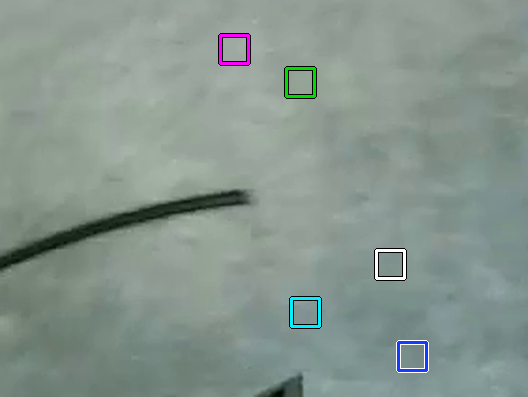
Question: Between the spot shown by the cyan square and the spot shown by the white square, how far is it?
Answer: 30 mm.

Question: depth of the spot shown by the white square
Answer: 254 mm.

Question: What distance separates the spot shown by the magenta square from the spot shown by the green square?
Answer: 30 mm.

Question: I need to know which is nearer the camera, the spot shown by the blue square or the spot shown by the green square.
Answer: The spot shown by the blue square.

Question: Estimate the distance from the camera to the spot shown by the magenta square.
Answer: 304 mm.

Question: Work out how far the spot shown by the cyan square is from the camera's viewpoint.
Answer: 259 mm.

